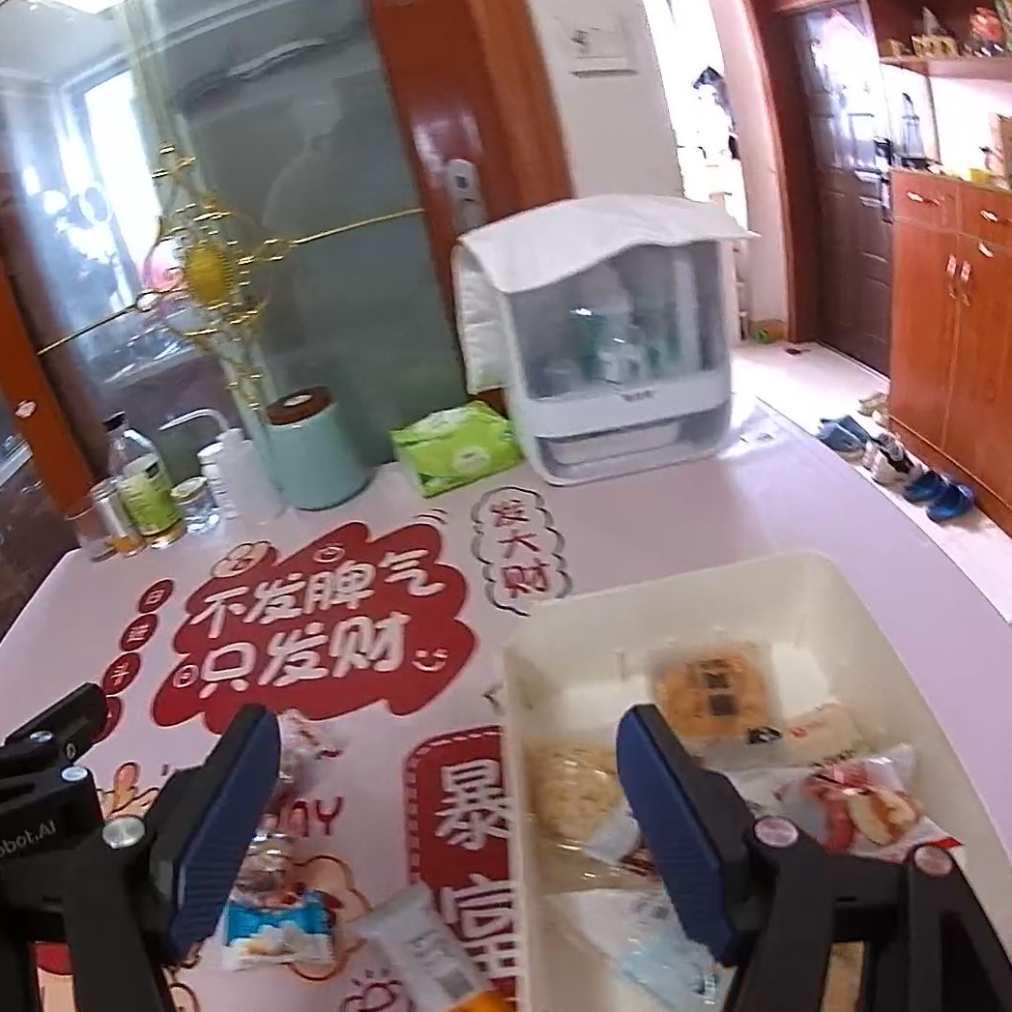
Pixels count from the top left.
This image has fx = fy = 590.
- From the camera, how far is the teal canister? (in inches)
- 28.3 inches
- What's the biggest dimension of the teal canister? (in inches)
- 6.0 inches
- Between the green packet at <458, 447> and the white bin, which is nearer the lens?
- the white bin
